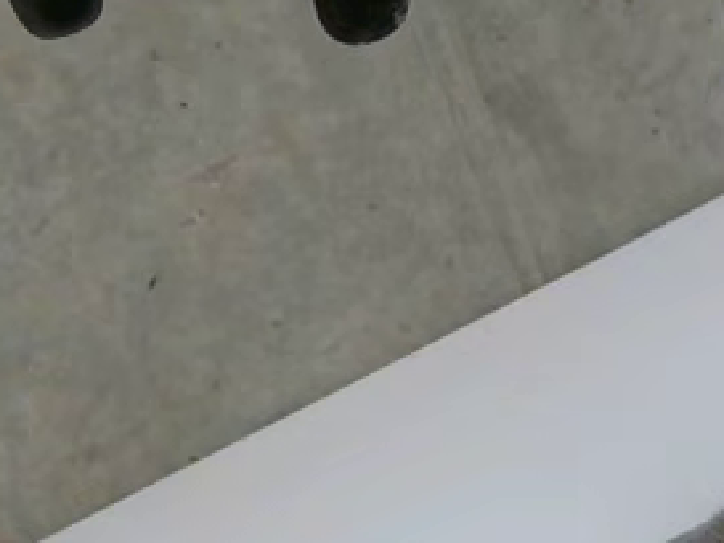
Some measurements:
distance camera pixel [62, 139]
roughly 537 millimeters
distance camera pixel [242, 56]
roughly 563 millimeters
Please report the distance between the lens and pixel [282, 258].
roughly 581 millimeters
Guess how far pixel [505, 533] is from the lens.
roughly 380 millimeters
